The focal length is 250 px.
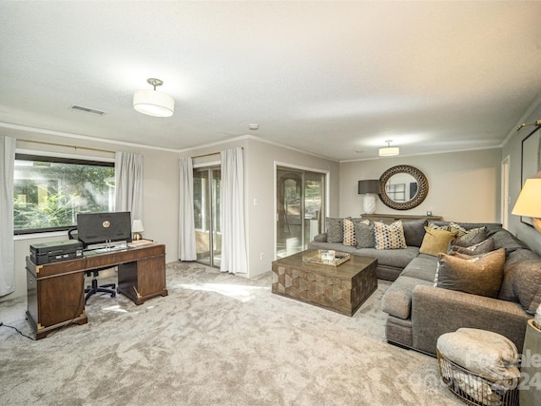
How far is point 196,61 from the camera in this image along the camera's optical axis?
1.80 m

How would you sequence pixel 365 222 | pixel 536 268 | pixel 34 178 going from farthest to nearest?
pixel 365 222
pixel 34 178
pixel 536 268

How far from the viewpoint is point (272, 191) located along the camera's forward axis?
4.65 metres

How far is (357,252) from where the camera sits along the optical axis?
4.26 m

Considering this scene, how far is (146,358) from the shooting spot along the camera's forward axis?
80.6 inches

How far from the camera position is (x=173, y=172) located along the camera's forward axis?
5139 mm

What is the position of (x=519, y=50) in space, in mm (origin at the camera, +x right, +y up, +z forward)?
(1680, 1030, 1776)

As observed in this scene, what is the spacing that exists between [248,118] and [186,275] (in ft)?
9.17

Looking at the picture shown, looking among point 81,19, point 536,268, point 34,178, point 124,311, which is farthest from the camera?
point 34,178

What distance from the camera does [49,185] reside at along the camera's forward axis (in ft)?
11.9

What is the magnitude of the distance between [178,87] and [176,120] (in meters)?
1.03

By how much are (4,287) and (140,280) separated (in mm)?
1816

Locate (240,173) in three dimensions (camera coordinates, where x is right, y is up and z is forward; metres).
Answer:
(-0.52, 0.49, 4.17)

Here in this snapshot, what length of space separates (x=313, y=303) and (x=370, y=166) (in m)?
4.63

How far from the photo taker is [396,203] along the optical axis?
622cm

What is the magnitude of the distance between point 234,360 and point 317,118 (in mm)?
2800

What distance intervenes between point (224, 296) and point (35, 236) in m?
2.89

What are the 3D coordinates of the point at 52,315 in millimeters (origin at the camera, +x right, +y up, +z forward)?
(-2149, -1106, 2380)

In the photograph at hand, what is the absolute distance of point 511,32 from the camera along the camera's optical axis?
157cm

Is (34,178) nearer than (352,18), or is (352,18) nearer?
(352,18)

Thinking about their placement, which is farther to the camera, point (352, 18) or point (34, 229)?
point (34, 229)

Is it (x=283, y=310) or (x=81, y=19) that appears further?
(x=283, y=310)

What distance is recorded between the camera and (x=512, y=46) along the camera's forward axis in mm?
1716
